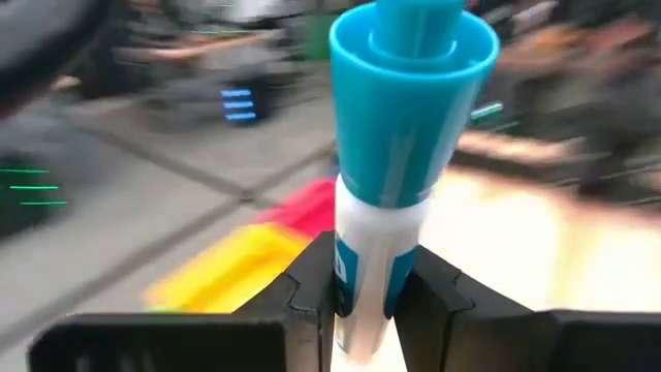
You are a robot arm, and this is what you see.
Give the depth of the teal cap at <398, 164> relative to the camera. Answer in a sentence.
The z-distance from the camera to the teal cap at <398, 164> is 5 centimeters.
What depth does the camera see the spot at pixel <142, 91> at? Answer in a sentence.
Seen from the camera, the spot at pixel <142, 91> lies at a depth of 360 centimeters.
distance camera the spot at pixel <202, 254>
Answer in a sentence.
The image puts the spot at pixel <202, 254> at a depth of 184 centimeters.
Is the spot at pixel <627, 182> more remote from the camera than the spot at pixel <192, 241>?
no
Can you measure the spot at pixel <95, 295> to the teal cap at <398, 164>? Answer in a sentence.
In the real scene, the spot at pixel <95, 295> and the teal cap at <398, 164> are separated by 202 centimeters, point to point.
